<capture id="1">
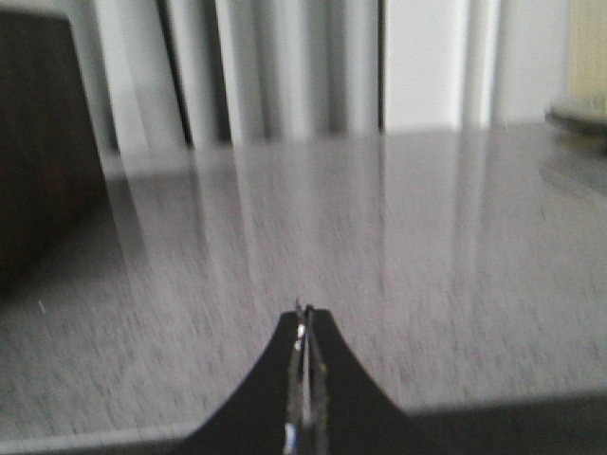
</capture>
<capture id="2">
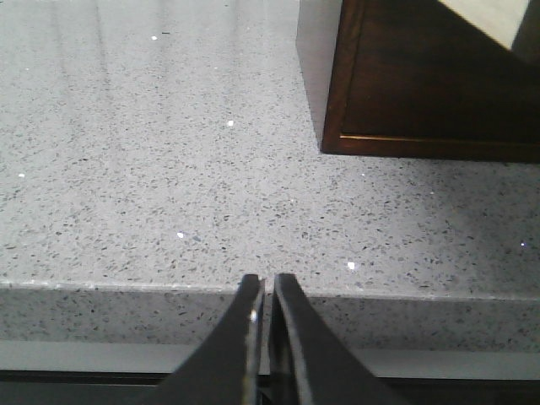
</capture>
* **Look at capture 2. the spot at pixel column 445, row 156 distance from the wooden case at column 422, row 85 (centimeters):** 5.5
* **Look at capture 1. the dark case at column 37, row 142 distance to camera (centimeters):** 39.8
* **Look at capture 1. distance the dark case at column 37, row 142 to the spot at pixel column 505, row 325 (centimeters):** 38.7
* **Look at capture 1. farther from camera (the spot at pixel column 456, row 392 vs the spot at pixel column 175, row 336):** spot at pixel column 175, row 336
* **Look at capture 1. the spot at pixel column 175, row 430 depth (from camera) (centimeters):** 21.7
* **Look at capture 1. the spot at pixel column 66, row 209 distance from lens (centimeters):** 44.1
